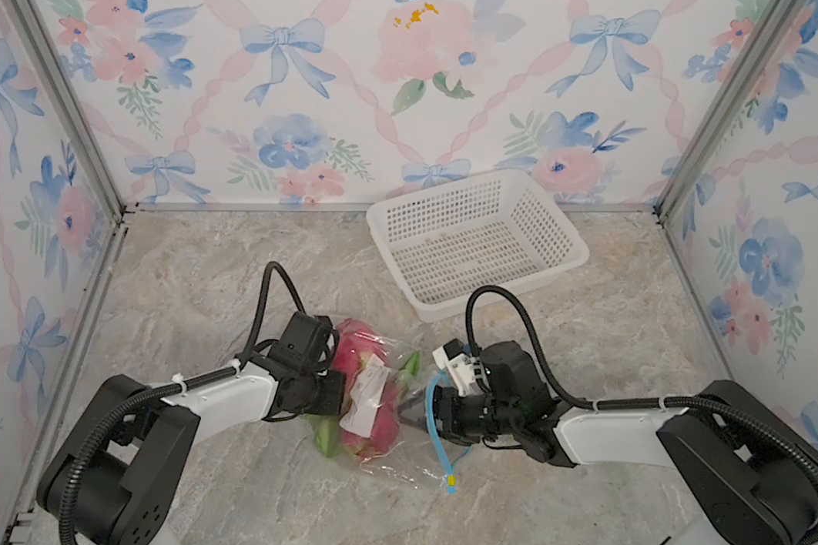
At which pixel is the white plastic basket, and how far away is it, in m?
(465, 246), 1.156 m
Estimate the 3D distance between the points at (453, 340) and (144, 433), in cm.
49.2
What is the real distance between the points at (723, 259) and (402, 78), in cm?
69.1
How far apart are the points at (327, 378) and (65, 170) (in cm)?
65.0
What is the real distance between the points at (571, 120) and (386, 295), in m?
0.49
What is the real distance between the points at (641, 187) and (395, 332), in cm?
64.4
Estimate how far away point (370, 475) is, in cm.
83.3
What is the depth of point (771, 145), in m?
0.95
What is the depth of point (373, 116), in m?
1.09
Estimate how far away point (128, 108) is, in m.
1.07
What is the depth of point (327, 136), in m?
1.13
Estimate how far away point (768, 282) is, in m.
0.96
